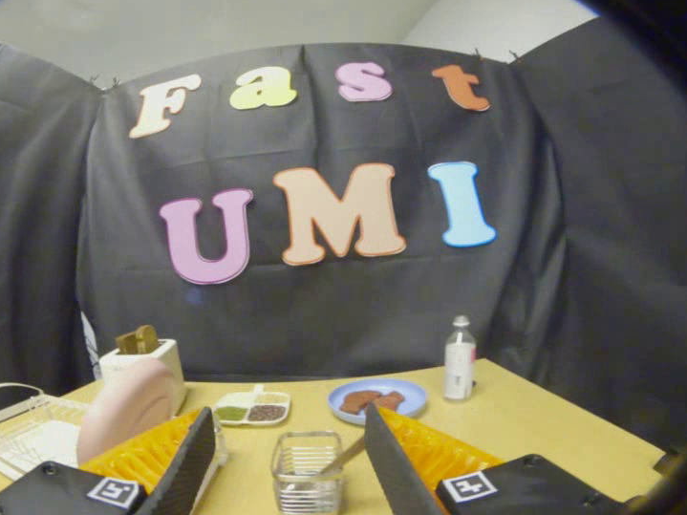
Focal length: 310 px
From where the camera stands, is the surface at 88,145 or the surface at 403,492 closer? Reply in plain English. Comparing how far the surface at 88,145 and the surface at 403,492 are from the camera, the nearer is the surface at 403,492.
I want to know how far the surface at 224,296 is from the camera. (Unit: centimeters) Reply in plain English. Looking through the camera, the surface at 224,296 is about 87.6 cm away.
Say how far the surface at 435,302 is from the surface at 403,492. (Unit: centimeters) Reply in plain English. Straight-line distance, the surface at 435,302 to the surface at 403,492: 83.1 cm.
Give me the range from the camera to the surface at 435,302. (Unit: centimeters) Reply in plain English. The surface at 435,302 appears at a camera distance of 86.8 cm.
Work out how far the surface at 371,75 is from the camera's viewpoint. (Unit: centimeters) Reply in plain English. The surface at 371,75 is at a depth of 95.5 cm.
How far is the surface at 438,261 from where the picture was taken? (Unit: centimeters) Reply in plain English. The photo places the surface at 438,261 at a depth of 88.5 cm.
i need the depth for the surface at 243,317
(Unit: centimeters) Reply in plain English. The estimated depth of the surface at 243,317 from the camera is 87.2 cm.
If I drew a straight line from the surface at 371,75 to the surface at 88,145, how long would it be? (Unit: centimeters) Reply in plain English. The direct distance between the surface at 371,75 and the surface at 88,145 works out to 114.7 cm.
